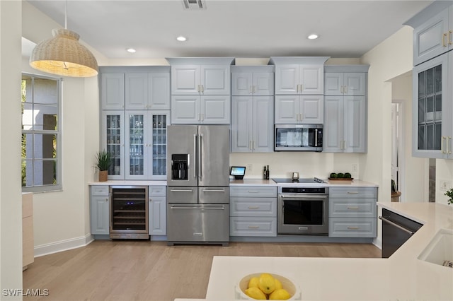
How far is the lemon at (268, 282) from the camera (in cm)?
96.5
